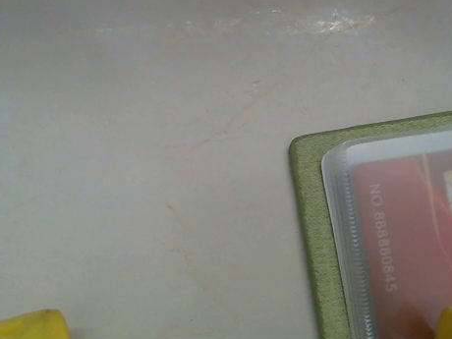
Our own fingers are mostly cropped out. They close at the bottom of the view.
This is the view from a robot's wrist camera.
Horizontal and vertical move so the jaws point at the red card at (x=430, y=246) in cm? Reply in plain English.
4.5 cm to the right and 1.6 cm up to line up with the red card at (x=430, y=246).
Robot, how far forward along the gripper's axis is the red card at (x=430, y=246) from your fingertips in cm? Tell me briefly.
Estimated 1.2 cm.
